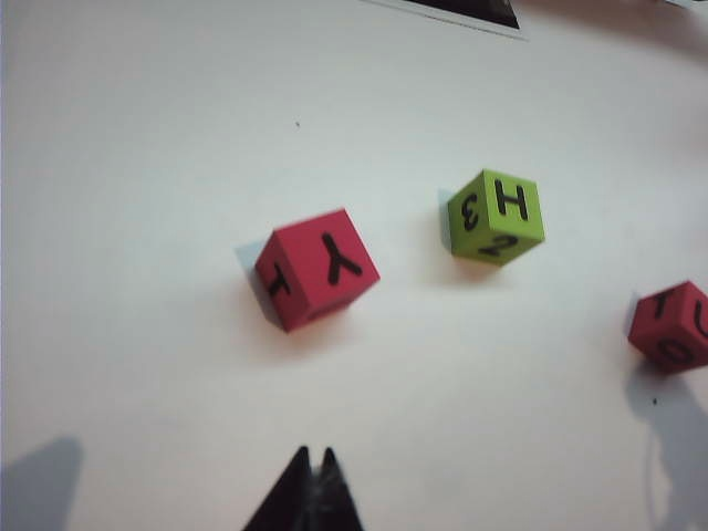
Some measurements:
Input: Is the lime green block seen at 495,212 more than 4cm in width?
Output: yep
Input: The red block seen at 313,266 and the lime green block seen at 495,212: which is further from the camera?
Output: the lime green block
Input: What is the distance between the red block seen at 313,266 and the lime green block seen at 495,212, measured point to point?
Output: about 15.3cm
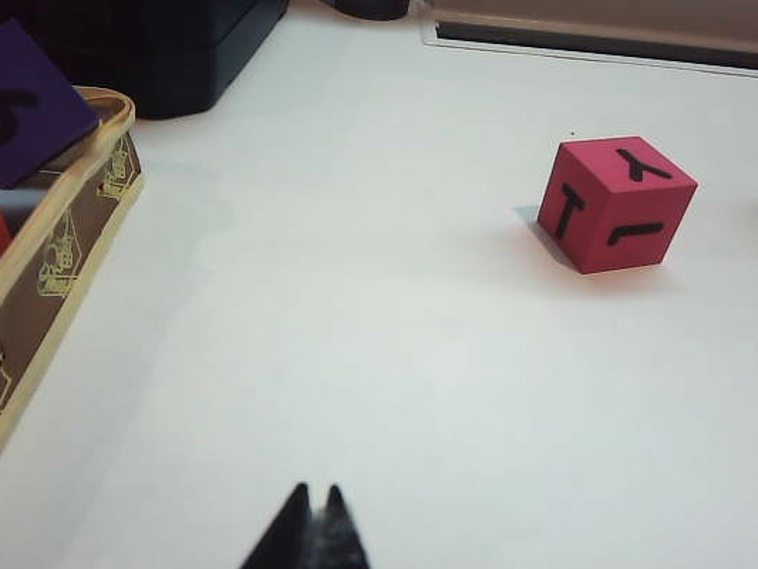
Input: Is the red block seen at 615,204 more than 15cm in width?
Output: nope
